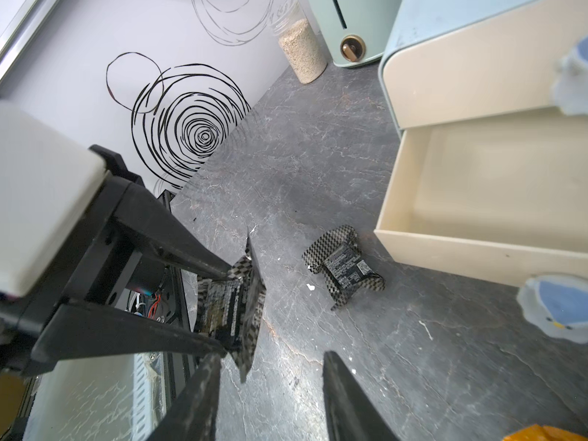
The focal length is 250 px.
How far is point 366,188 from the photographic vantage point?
0.313 metres

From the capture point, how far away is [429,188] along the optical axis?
204mm

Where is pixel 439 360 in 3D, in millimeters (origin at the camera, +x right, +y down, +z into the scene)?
(110, 100, 201)

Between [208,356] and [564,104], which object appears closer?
[208,356]

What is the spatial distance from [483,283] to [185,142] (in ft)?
2.195

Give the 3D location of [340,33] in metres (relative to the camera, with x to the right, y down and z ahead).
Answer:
(0.070, -0.267, 0.385)

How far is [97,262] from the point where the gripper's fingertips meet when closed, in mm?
90

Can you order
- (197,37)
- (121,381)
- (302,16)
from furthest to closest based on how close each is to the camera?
(197,37) → (302,16) → (121,381)

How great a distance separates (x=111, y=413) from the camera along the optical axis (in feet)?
1.187

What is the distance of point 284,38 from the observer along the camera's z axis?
18.05 inches

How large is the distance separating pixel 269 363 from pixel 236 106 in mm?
601

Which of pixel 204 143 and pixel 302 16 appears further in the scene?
pixel 204 143

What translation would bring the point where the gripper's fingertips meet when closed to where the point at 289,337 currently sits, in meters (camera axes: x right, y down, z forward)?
(0.003, 0.071, 0.178)

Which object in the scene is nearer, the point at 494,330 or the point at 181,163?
the point at 494,330

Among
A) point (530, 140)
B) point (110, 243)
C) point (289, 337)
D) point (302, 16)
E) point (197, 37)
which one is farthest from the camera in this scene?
point (197, 37)

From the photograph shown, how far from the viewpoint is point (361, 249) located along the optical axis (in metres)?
0.279

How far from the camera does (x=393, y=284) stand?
0.804 ft

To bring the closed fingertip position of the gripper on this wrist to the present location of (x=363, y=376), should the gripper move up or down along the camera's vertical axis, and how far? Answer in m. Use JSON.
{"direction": "down", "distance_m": 0.076}

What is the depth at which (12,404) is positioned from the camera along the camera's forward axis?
0.543 metres

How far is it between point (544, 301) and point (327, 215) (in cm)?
22.0

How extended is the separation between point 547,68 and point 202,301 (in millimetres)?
203

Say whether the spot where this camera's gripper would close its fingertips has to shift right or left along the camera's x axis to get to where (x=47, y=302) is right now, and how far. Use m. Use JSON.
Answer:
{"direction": "left", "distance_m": 0.086}

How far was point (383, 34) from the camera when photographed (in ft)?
1.203

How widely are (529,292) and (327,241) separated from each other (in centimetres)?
17.5

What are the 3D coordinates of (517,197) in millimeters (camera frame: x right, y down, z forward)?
(141, -14, 171)

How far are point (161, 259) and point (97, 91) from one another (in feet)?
1.940

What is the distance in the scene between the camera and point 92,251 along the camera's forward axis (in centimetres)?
10.0
